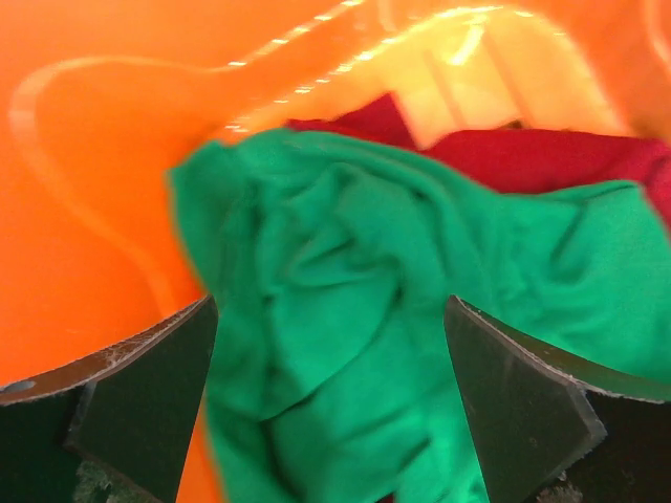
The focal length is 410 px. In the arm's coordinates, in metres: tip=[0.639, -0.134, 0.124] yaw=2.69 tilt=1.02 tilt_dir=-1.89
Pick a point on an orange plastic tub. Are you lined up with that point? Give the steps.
Orange plastic tub: at (115, 86)
Going straight down, the gripper lands at: (344, 309)
Offset right in the picture ≈ -0.091 m
Offset up in the picture ≈ 0.096 m
Picture right, in the arm's axes = (cos(yaw), sin(yaw)) = (cos(2.69), sin(2.69)) = (-0.900, 0.436)
Picture up, in the arm's axes = (-sin(yaw), cos(yaw)) = (-0.436, -0.900)
Move = offset right · picture right + offset up · picture up = -0.091 · (-0.900, 0.436) + 0.096 · (-0.436, -0.900) = (0.040, -0.126) m
Goal = tip + move = (0.639, -0.134) + (0.040, -0.126) = (0.679, -0.260) m
Length of the move = √(0.040² + (-0.126)²) = 0.132 m
Lined up (within 0.02 m)? 0.132 ≥ 0.02, so no
